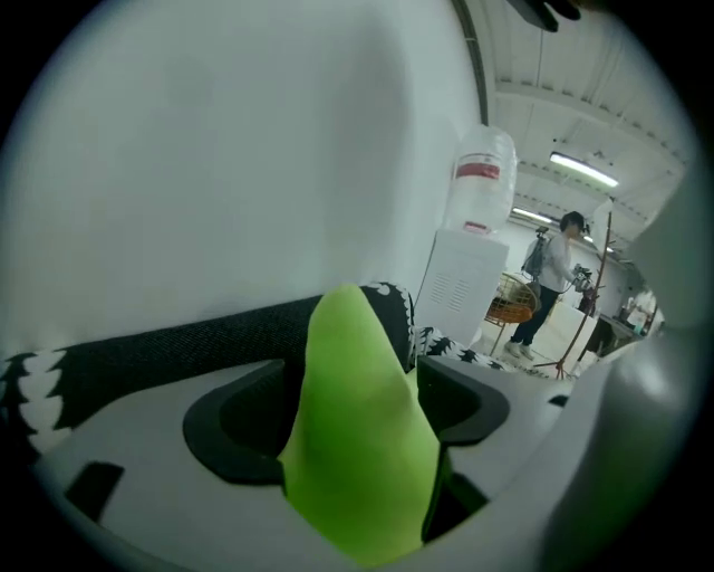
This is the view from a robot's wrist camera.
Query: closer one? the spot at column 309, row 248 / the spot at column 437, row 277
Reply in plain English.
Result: Looking at the spot at column 309, row 248 and the spot at column 437, row 277, the camera sits closer to the spot at column 309, row 248.
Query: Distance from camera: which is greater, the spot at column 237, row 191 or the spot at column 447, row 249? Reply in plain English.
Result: Between the spot at column 237, row 191 and the spot at column 447, row 249, the one lying at greater depth is the spot at column 447, row 249.
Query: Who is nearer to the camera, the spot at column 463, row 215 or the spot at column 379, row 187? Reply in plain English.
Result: Out of the spot at column 463, row 215 and the spot at column 379, row 187, closest to the camera is the spot at column 379, row 187.
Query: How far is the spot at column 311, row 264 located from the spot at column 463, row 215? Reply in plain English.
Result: The vector from the spot at column 311, row 264 to the spot at column 463, row 215 has a length of 0.666 m.
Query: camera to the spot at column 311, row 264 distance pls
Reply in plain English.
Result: The spot at column 311, row 264 appears at a camera distance of 0.189 m.
